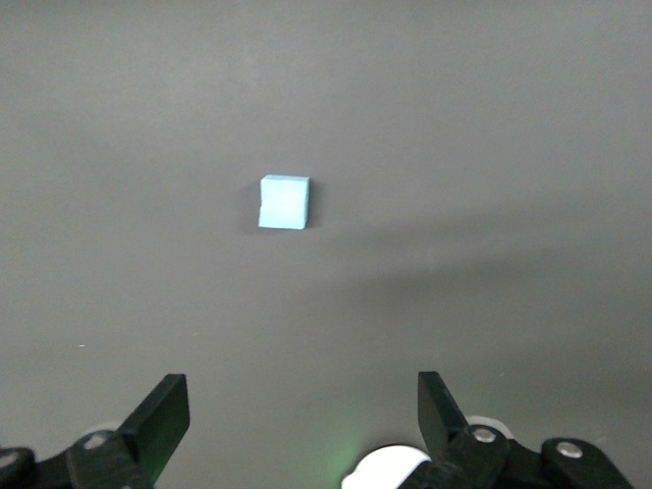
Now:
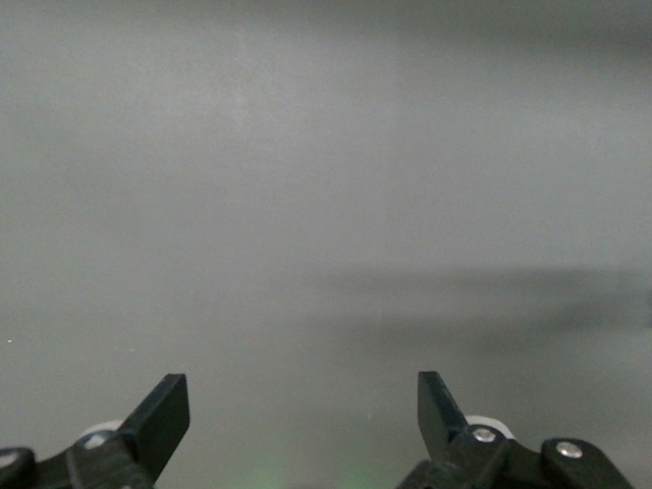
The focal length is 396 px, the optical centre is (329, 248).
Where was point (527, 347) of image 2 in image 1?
[589, 259]
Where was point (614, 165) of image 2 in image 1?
out of view
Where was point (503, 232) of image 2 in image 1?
[548, 143]
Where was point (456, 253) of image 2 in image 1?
[501, 175]
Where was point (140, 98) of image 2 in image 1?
[148, 80]
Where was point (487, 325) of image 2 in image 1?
[544, 243]
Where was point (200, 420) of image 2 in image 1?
[273, 388]
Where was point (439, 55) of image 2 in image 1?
out of view
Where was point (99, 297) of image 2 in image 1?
[153, 290]
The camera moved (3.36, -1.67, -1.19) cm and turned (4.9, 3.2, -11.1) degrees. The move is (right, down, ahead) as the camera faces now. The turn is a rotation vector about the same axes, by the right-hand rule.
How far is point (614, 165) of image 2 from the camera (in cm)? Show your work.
Same point in image 1: out of view, so can't triangulate
Depth ~ 56.6 cm
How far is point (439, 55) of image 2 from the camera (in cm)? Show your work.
Same point in image 1: out of view, so can't triangulate
Depth ~ 53.5 cm
